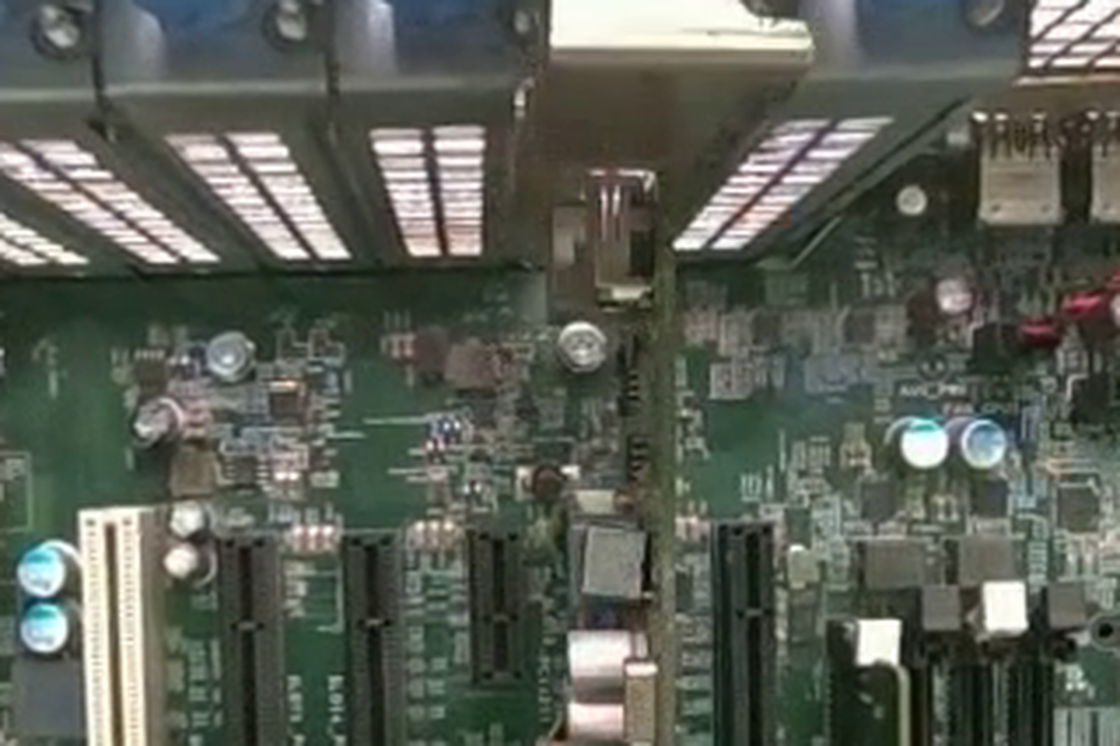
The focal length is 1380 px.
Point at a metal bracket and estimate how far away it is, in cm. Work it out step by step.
Pixel: (663, 19)
Endpoints: (551, 22), (806, 27)
Span in pixels = √((806 - 551)² + (27 - 22)²) = 255 px
Real span ≈ 2.3 cm
Distance = focal length × real span / span in pixels = 1380 × 2.3 / 255 = 12.4 cm
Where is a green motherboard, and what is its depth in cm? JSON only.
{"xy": [446, 548], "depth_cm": 23.0}
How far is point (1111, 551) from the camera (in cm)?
23.2
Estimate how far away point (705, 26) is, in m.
0.116
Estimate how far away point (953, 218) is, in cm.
22.7
